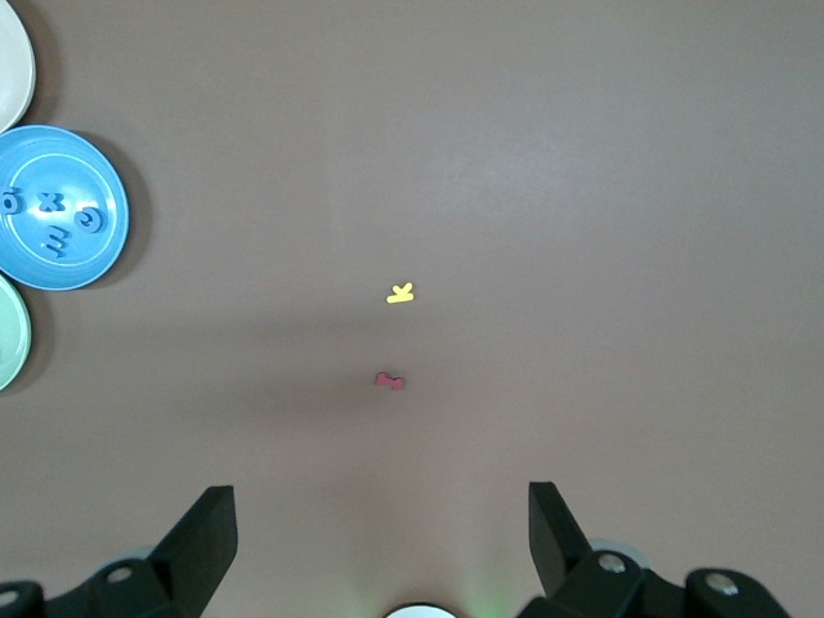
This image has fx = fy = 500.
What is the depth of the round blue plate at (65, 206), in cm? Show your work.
Actual size ≈ 19.2 cm
Edges: (64, 130), (64, 289)
Apparent size = 289 − 130 = 159 px
Distance from the camera = focal length × actual size ÷ apparent size = 500 × 19.2 ÷ 159 = 60.4 cm
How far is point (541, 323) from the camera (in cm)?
63.6
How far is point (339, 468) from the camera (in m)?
0.675
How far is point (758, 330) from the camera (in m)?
0.629
